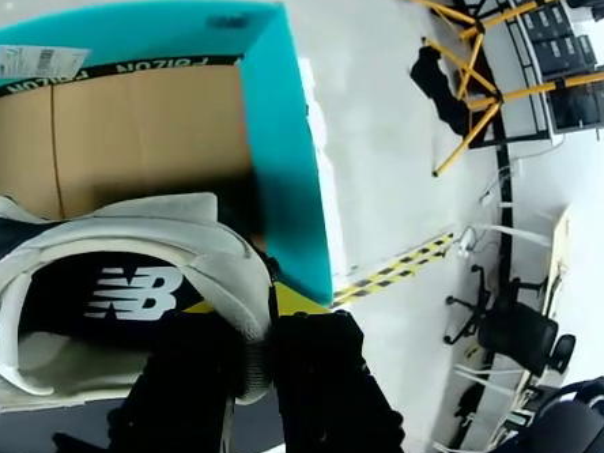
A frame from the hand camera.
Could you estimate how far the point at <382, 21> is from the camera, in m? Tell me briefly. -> I'd say 1.45 m.
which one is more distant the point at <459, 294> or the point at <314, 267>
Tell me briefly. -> The more distant is the point at <459, 294>.
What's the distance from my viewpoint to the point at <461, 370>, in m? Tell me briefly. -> The camera is 2.22 m from the point at <461, 370>.
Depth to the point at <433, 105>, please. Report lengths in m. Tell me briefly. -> Depth: 1.70 m.
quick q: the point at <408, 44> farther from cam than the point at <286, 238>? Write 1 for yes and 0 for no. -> 1
